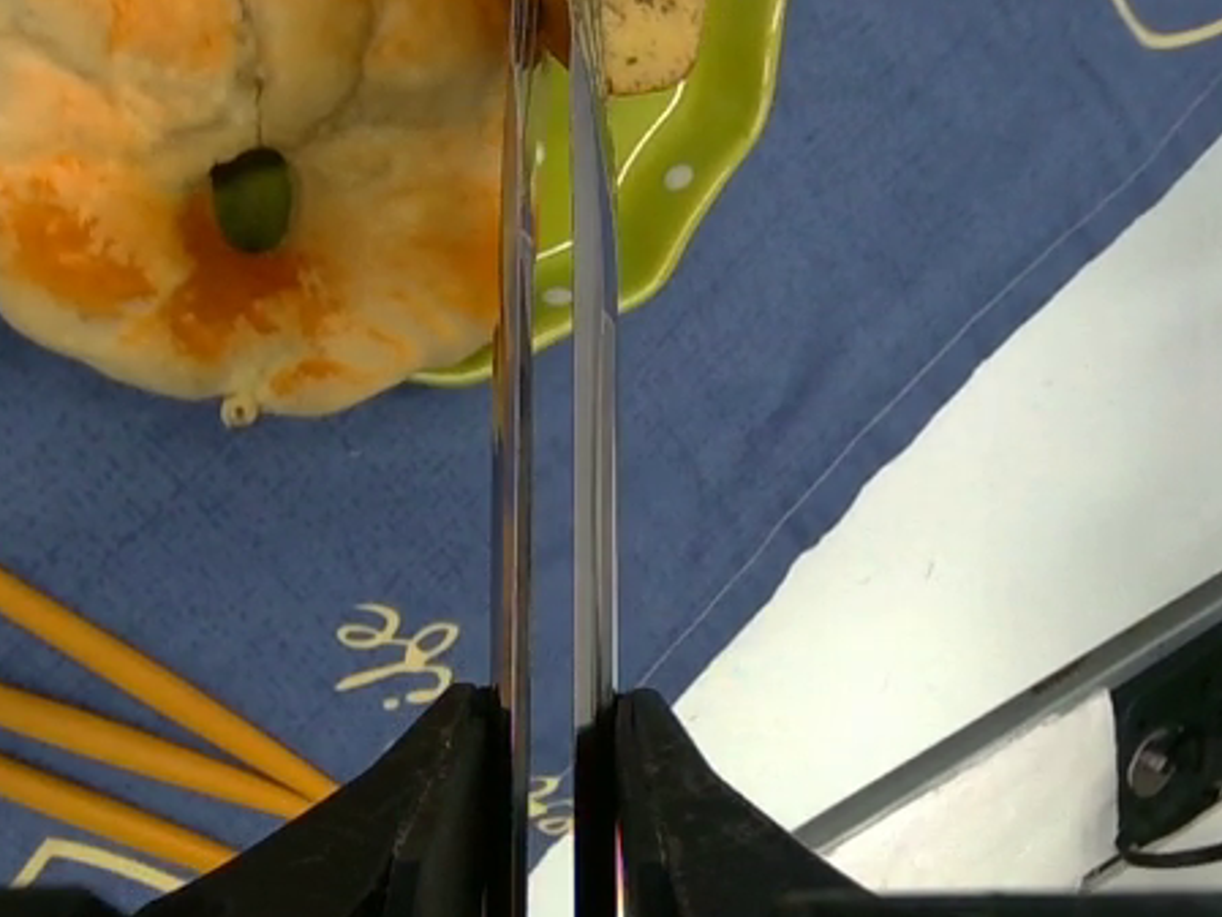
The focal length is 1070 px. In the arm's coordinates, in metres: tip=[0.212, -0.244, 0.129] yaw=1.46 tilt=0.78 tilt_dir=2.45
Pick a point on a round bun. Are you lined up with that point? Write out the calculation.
Round bun: at (110, 53)
Where the gripper would land if lowered straight down: (334, 537)
Error right in the image ≈ -0.043 m
Error up in the image ≈ 0.090 m
Image right, in the arm's axes = (cos(yaw), sin(yaw)) = (cos(1.46), sin(1.46)) = (0.111, 0.994)
Image up, in the arm's axes = (-sin(yaw), cos(yaw)) = (-0.994, 0.111)
Move = error right · image right + error up · image up = -0.043 · (0.111, 0.994) + 0.090 · (-0.994, 0.111) = (-0.094, -0.033) m
New position = tip + move = (0.212, -0.244) + (-0.094, -0.033) = (0.118, -0.277) m
Distance to move = √((-0.094)² + (-0.033)²) = 0.100 m
Lined up (within 0.02 m)? 0.100 ≥ 0.02, so no
